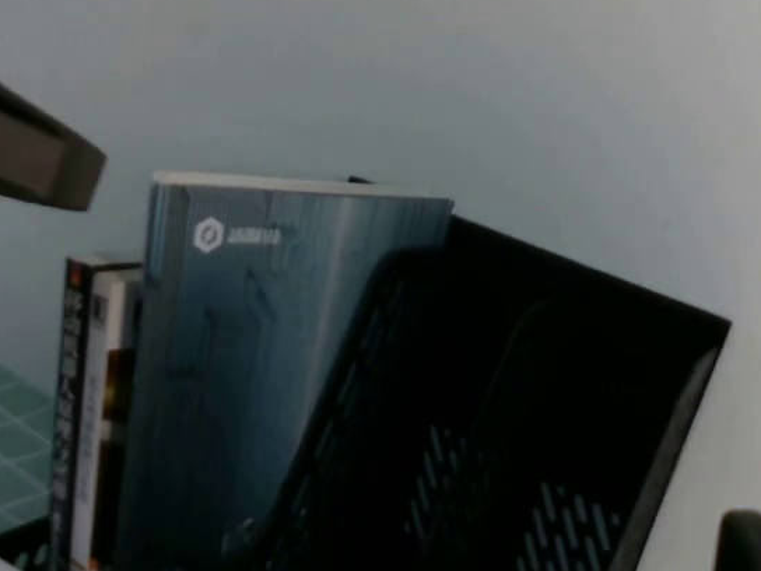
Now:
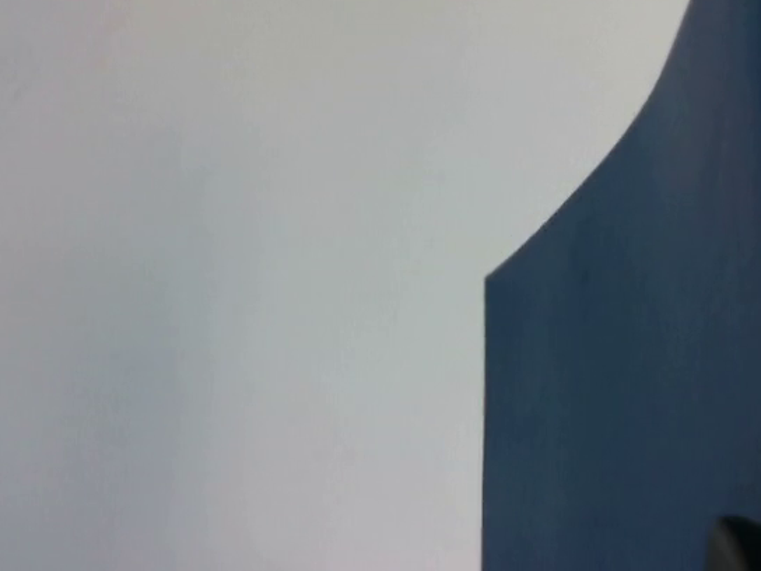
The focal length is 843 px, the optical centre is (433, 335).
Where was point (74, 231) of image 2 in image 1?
out of view
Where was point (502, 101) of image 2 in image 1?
out of view
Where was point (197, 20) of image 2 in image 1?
out of view
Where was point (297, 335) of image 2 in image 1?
out of view
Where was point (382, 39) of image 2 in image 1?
out of view
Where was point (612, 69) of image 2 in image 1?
out of view
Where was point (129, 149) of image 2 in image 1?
out of view
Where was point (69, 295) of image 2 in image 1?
out of view
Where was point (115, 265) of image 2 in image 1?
out of view
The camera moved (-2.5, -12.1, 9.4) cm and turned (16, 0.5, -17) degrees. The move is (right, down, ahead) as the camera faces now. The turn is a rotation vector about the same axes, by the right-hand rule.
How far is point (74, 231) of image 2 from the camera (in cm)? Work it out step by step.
Match in image 1: out of view, so can't triangulate
Estimated depth ≈ 41.7 cm
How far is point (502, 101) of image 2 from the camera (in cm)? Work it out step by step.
Match in image 1: out of view, so can't triangulate
Estimated depth ≈ 43.3 cm
